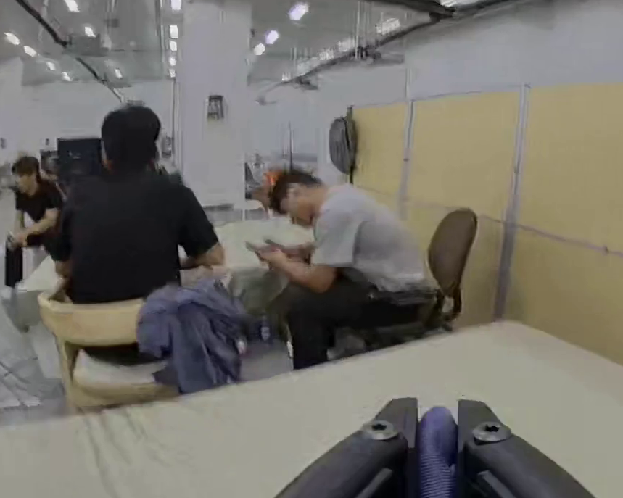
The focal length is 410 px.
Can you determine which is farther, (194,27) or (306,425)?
(194,27)

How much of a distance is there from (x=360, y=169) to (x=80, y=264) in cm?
240.4

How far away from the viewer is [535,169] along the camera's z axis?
1.521 m

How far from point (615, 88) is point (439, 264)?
1.014 m

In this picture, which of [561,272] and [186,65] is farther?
[186,65]

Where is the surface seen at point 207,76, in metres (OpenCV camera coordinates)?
(-1.736, -2.563, 6.012)

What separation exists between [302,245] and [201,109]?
5.001 m

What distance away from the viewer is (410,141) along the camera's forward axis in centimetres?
248.2

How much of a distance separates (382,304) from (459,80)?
8.081 m

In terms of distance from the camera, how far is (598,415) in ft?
2.422

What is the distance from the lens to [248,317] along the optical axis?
6.701ft

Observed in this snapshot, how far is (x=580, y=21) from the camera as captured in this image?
6061mm

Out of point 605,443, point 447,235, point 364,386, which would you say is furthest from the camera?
point 447,235

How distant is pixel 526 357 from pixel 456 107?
1469 millimetres

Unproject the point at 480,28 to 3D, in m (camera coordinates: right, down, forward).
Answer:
(3.325, -4.734, 7.388)

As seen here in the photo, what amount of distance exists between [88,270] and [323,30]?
7.968 metres

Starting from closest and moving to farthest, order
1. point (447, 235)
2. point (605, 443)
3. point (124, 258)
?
point (605, 443), point (124, 258), point (447, 235)

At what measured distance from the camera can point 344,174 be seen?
333.0 cm

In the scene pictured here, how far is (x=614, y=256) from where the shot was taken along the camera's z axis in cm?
117.6

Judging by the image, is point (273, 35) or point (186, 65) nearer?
point (186, 65)

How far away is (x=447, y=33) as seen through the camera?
7.987 m

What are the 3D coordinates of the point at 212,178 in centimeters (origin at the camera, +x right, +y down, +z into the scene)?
(-157.6, -105.0, 636.6)

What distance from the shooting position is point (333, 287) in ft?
5.120
